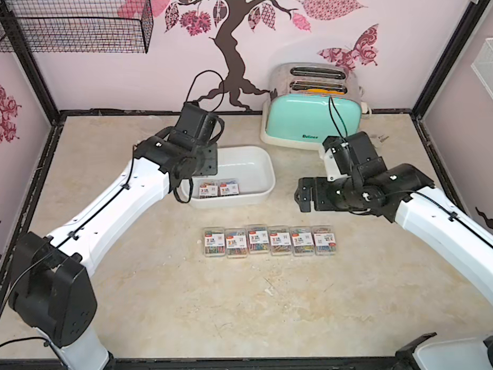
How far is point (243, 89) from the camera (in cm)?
121.5
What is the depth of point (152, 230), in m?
0.979
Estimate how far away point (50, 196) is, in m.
1.044
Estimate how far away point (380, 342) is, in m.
0.811
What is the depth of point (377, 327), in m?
0.826
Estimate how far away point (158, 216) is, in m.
1.007
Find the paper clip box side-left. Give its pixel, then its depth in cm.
(237, 239), 93.0 cm
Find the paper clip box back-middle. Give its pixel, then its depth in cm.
(303, 237), 93.0 cm
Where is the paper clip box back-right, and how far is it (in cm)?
(281, 237), 93.3 cm
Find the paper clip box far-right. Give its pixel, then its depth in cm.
(257, 236), 93.3 cm
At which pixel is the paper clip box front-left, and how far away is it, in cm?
(214, 238), 93.1 cm
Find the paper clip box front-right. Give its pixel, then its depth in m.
(325, 244), 0.928 m
